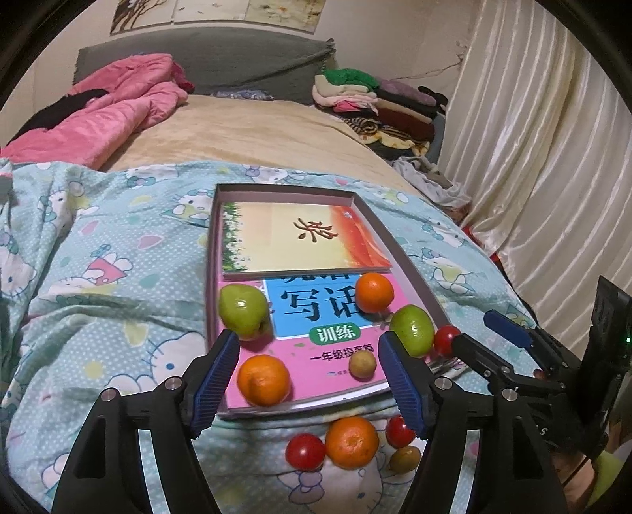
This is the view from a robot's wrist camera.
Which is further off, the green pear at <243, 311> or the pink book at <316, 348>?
The pink book, it's more distant.
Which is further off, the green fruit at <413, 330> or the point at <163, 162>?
The point at <163, 162>, it's more distant.
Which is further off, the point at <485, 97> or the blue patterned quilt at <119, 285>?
The point at <485, 97>, it's more distant.
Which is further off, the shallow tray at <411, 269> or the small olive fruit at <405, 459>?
The shallow tray, it's more distant.
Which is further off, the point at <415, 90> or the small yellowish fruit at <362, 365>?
The point at <415, 90>, it's more distant.
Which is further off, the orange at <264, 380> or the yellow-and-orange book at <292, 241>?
The yellow-and-orange book, it's more distant.
